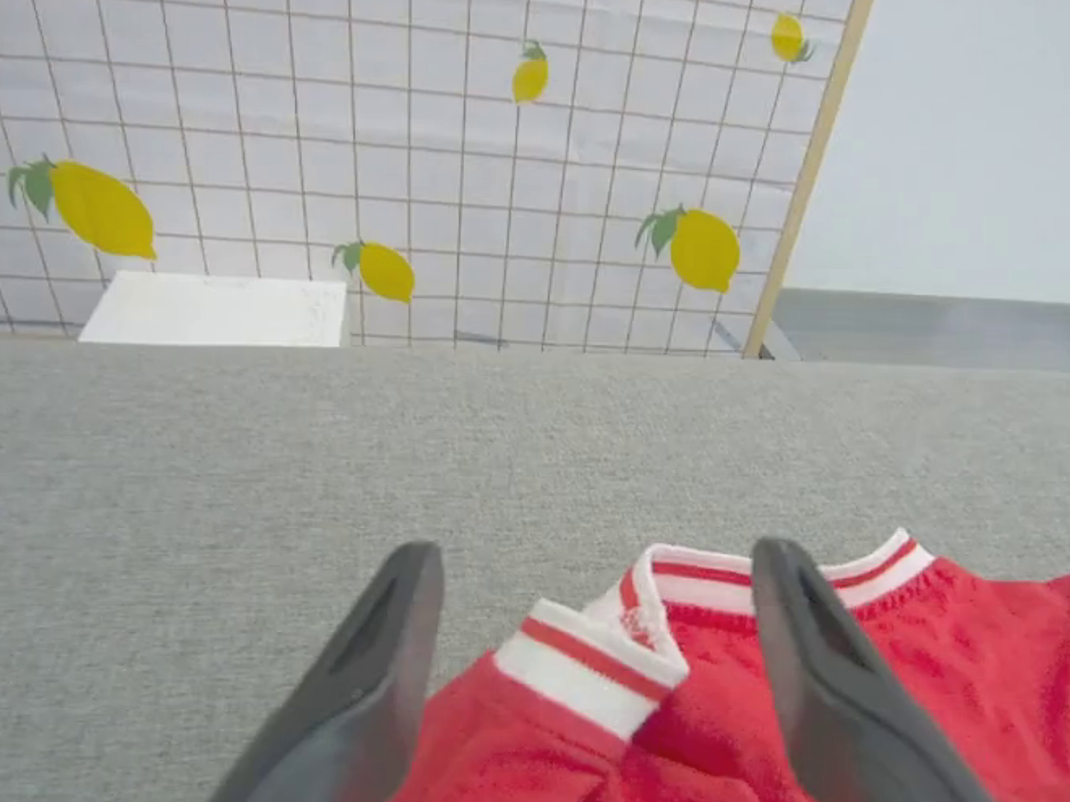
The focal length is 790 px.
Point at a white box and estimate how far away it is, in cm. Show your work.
Position in the image: (211, 308)
Opposite edges: (95, 306), (346, 313)
Apparent span = √((346 − 95)² + (313 − 306)²) = 251 px
Physical span ≈ 22.8 cm
Distance from the camera = focal length × physical span ÷ apparent span = 790 × 22.8 ÷ 251 = 71.8 cm
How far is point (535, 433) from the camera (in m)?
0.291
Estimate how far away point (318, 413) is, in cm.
28.3
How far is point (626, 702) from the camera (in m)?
0.142
